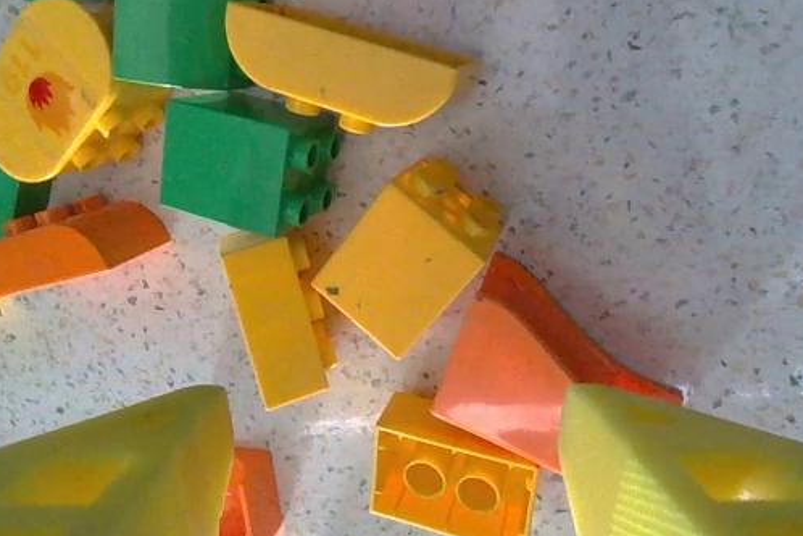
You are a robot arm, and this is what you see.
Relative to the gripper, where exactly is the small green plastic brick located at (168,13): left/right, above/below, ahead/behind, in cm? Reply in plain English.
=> Using the gripper's own axes, the move from the fingertips to the small green plastic brick located at (168,13) is 6.1 centimeters left, 3.7 centimeters up and 10.7 centimeters forward.
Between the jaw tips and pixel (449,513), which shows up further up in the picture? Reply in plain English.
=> In the picture, the jaw tips appear further up.
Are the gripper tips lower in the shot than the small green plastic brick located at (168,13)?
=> Yes.
